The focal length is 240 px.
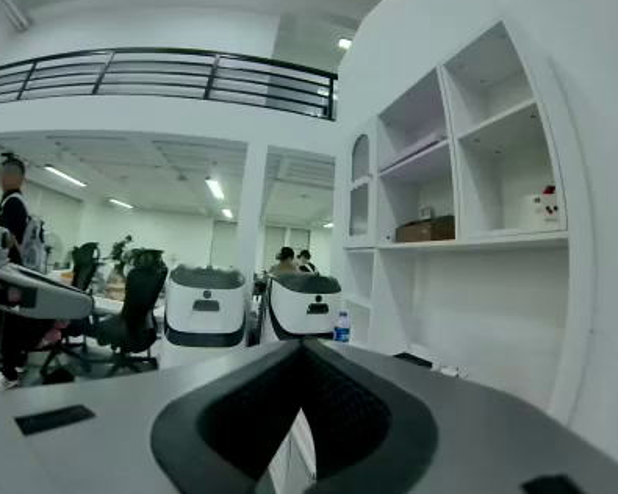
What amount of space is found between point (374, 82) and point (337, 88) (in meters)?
1.270

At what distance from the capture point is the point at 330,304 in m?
1.733

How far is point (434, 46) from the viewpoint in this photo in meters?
0.949

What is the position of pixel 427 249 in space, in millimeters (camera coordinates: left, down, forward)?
(-438, 16, 819)

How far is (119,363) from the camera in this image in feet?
5.933

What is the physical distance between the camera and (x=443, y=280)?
0.963 m

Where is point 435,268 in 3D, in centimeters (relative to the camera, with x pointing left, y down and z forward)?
(-58.0, 10.7, 101.3)

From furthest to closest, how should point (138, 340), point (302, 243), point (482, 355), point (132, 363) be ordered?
point (302, 243), point (132, 363), point (138, 340), point (482, 355)

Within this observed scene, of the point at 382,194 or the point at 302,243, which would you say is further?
the point at 302,243

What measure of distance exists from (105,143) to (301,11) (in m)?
3.695

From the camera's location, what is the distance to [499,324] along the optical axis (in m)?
0.681

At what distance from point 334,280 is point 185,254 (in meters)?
4.472

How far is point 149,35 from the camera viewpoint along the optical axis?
7.546ft

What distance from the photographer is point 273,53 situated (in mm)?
3062

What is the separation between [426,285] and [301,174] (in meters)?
2.943

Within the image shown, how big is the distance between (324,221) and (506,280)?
471.7 centimetres

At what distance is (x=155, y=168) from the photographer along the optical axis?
3.477 meters

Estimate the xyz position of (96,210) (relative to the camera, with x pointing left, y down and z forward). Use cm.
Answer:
(522.5, -74.5, 453.8)

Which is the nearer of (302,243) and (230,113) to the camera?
(230,113)

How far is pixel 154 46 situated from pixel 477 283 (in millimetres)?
4545

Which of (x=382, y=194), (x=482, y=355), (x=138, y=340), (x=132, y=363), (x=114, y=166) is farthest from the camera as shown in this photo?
(x=114, y=166)

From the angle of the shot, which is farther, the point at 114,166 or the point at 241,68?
the point at 114,166

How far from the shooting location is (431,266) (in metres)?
1.042
